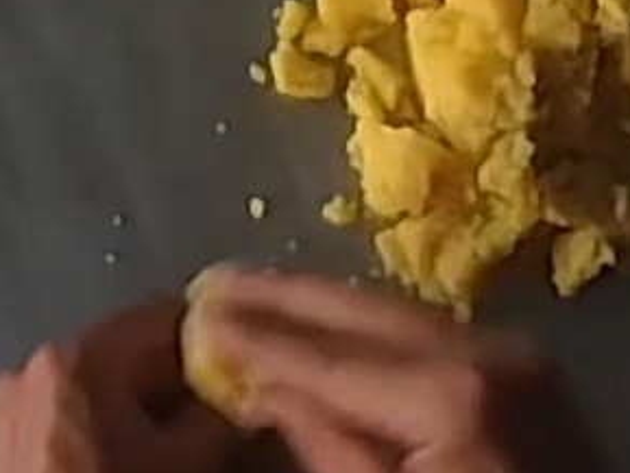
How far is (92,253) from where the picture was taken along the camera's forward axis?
0.528 metres

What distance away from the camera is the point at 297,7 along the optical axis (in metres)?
0.564

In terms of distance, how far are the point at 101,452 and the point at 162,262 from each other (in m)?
0.109

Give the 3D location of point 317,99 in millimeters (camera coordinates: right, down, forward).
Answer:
(1, -53, 557)

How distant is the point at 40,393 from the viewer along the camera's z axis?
17.40 inches

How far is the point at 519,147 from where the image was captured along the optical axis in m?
0.523

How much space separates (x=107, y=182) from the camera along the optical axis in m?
0.538

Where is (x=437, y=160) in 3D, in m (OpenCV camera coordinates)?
(0.044, -0.028, 0.531)

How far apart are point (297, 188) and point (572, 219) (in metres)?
0.100

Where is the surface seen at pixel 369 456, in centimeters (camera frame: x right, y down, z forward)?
(1.5, 6.0, 40.8)

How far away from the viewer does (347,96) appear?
56.1 cm

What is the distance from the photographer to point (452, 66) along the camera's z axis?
20.56 inches

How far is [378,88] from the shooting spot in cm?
55.9

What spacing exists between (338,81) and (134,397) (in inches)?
6.71

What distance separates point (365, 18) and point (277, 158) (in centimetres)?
6.5

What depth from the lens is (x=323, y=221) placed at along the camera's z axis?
0.541 meters

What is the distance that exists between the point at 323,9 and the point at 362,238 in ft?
0.304
